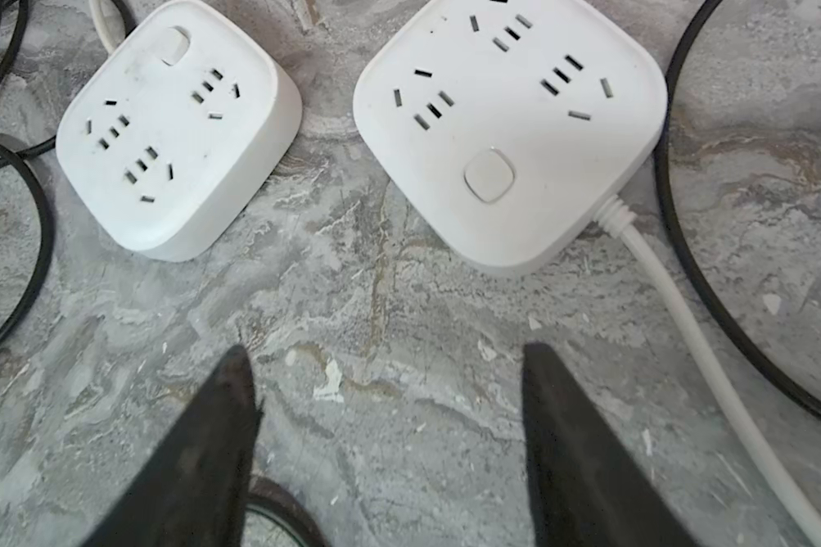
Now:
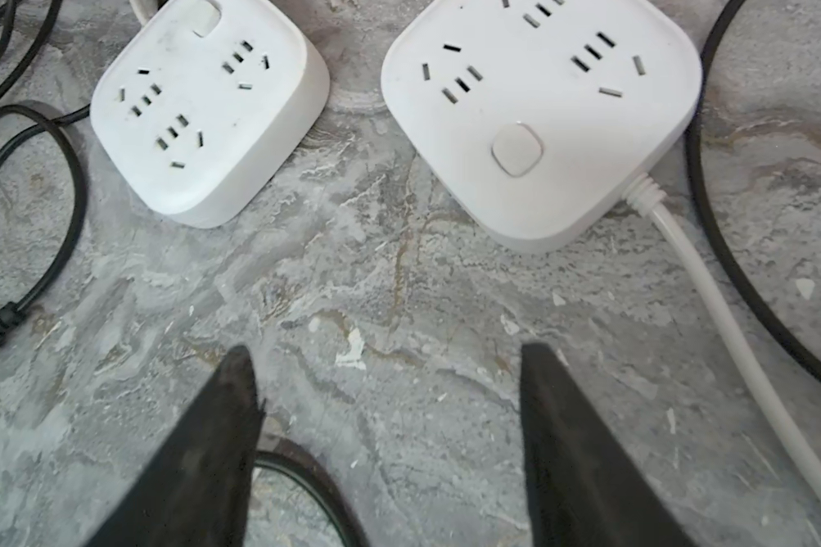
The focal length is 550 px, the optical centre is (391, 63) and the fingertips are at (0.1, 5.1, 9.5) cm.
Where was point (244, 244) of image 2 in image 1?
[218, 276]
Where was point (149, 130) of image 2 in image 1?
[117, 163]
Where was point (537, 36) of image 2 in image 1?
[507, 60]
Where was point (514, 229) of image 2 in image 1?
[488, 256]
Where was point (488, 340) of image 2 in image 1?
[466, 367]
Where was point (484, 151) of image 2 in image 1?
[457, 178]
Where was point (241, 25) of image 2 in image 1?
[211, 53]
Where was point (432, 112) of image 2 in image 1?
[405, 139]
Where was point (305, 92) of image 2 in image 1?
[277, 120]
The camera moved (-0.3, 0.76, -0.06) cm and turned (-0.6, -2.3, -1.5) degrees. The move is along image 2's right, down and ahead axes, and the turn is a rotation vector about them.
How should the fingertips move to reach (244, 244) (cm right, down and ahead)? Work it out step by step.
Match in image 1: (218, 276)
Lens distortion: small, but non-square pixels can throw off triangulation
Estimated depth ≈ 24.6 cm
Right of the camera ≈ -6.6 cm
Down from the camera ≈ 7.5 cm
From the fingertips = (right, down, depth) - fingertips = (-6.6, 7.5, 24.6) - (0.1, 5.1, 9.5) = (-6.7, 2.4, 15.1) cm
Between the fingers? no
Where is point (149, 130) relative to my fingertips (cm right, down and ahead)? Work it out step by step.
Match in image 1: (117, 163)
Lens distortion: small, but non-square pixels can throw off triangulation
Estimated depth ≈ 25.2 cm
Right of the camera ≈ -11.1 cm
Down from the camera ≈ 2.9 cm
From the fingertips = (right, down, depth) - fingertips = (-11.1, 2.9, 25.2) - (0.1, 5.1, 9.5) = (-11.2, -2.2, 15.7) cm
Between the fingers? no
